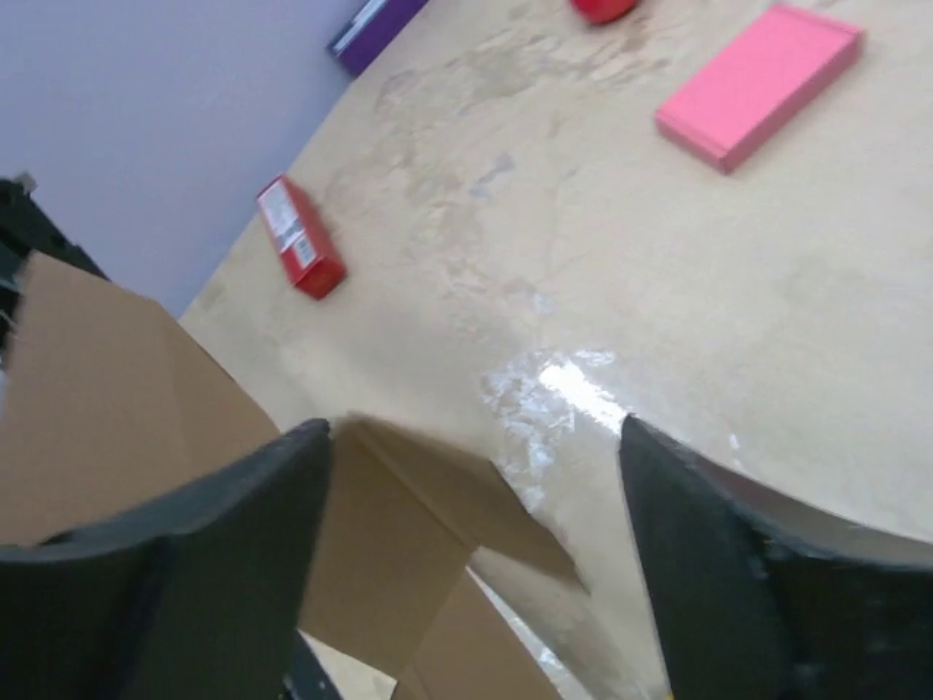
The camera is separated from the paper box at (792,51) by 42.6 cm.
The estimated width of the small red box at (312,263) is 6.0 cm.
